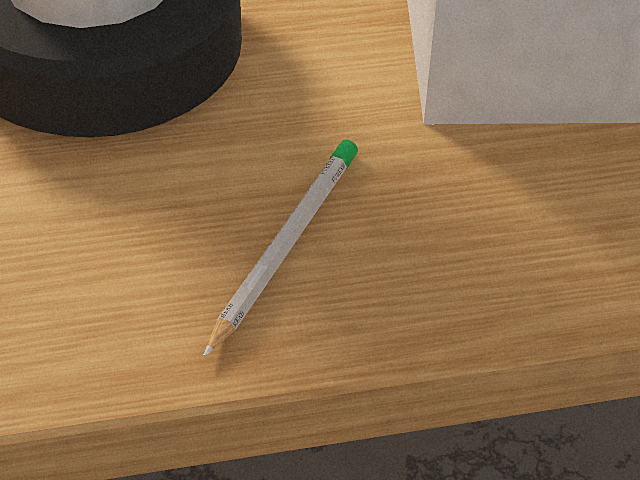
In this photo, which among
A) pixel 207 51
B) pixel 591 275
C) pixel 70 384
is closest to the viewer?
pixel 70 384

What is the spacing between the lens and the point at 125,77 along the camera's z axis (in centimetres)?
43.0

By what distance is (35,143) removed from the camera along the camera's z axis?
449 mm

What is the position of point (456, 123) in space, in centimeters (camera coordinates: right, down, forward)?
(5.0, -4.3, 46.0)

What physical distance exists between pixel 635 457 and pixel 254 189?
94.9 cm

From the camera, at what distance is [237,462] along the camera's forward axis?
50.03 inches

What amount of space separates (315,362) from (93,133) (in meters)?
0.126

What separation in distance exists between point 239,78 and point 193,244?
0.288 feet

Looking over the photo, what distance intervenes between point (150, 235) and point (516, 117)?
142 mm

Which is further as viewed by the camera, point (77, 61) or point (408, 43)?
point (408, 43)

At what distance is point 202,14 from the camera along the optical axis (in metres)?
0.445

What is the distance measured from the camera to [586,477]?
126.6 centimetres

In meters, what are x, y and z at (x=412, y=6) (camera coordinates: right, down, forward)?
(0.037, -0.092, 0.492)

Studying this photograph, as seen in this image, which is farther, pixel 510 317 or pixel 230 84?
pixel 230 84

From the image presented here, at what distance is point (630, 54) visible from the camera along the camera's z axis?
439 mm

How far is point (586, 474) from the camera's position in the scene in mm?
1268

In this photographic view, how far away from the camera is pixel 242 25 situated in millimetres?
498
